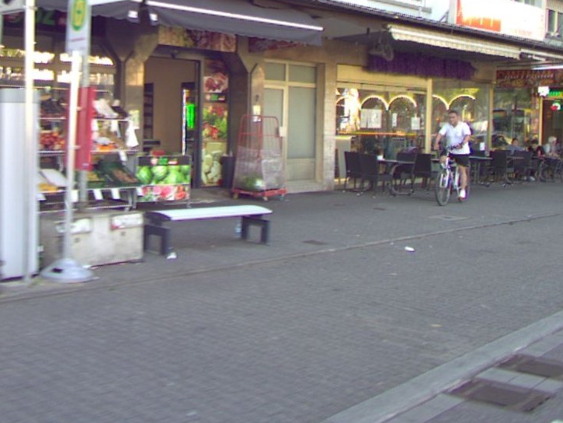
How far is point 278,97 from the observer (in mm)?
16083

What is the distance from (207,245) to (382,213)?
4.90 m

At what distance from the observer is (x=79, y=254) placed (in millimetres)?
7441

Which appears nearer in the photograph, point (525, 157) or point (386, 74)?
point (386, 74)

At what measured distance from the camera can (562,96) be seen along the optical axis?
30.9 m

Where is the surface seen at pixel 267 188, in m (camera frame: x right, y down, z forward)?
(-0.27, -0.39, 14.27)

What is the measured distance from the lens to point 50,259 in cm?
730

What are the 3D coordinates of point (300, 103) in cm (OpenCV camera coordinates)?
(37, -222, 1680)

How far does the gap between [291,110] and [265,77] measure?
4.81 ft

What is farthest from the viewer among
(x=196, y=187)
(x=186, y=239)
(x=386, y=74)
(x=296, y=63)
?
(x=386, y=74)

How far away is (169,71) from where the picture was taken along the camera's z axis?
53.6 ft

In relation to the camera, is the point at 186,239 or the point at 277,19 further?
the point at 277,19

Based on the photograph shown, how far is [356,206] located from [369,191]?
2649 millimetres

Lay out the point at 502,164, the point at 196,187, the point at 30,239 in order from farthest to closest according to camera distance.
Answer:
the point at 502,164
the point at 196,187
the point at 30,239

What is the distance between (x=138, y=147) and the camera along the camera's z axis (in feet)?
41.6

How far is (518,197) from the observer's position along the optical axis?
58.3 ft

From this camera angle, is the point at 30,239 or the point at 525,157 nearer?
the point at 30,239

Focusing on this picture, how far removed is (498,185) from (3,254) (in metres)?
15.7

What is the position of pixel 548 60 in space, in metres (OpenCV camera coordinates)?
(7.78, -4.43, 25.38)

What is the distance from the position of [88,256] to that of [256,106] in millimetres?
8082

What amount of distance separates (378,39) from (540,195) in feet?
15.4

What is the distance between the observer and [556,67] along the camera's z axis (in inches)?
912

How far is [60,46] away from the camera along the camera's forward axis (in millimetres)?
17474
